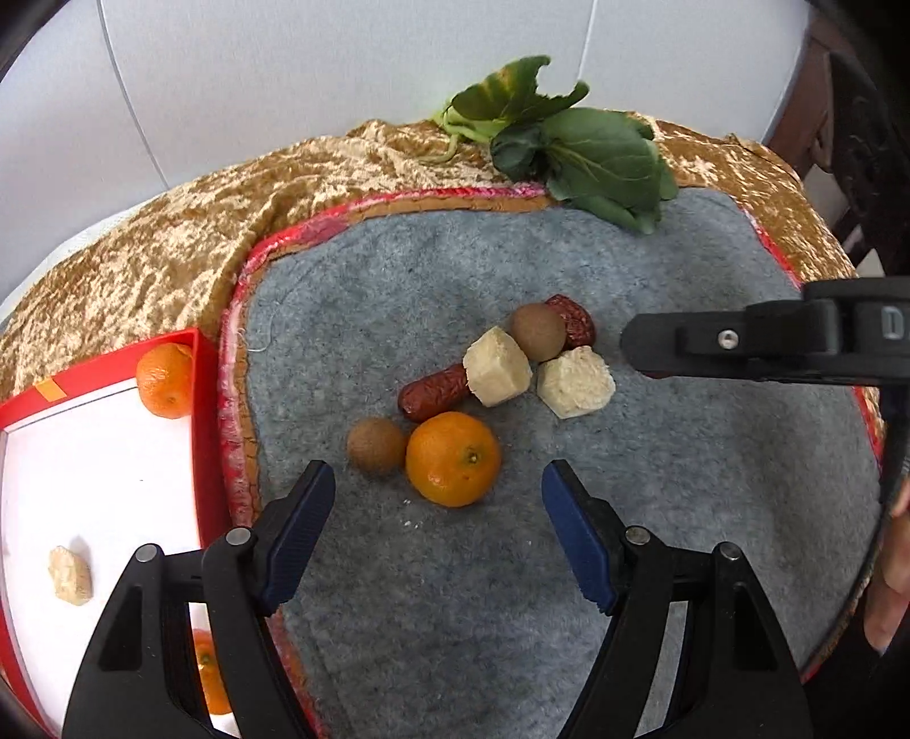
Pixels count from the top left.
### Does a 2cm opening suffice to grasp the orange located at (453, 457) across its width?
no

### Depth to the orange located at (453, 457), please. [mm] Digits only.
115

